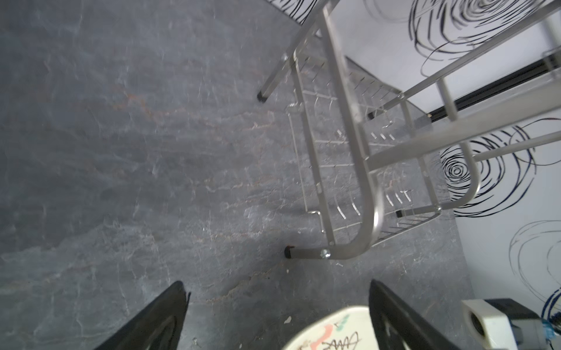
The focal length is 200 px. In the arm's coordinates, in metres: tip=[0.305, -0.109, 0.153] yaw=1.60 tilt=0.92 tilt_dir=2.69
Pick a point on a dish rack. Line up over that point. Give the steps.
Dish rack: at (361, 156)
Going straight down, the gripper lands at: (205, 266)
Gap right in the picture: about 0.082 m
Gap up in the picture: about 0.086 m
Picture right, in the arm's axes = (cos(yaw), sin(yaw)) = (cos(1.60), sin(1.60)) = (-0.029, 1.000)
Picture up, in the arm's axes = (-sin(yaw), cos(yaw)) = (-1.000, -0.029)
Move = gap right * picture right + gap up * picture up = 0.082 * (-0.029, 1.000) + 0.086 * (-1.000, -0.029) = (-0.088, 0.080) m
New position = tip + move = (0.305, -0.109) + (-0.088, 0.080) = (0.217, -0.029) m
Length of the move = sqrt((-0.088)^2 + 0.080^2) = 0.119 m
Lined up already (within 0.02 m)? 0.119 >= 0.02, so no
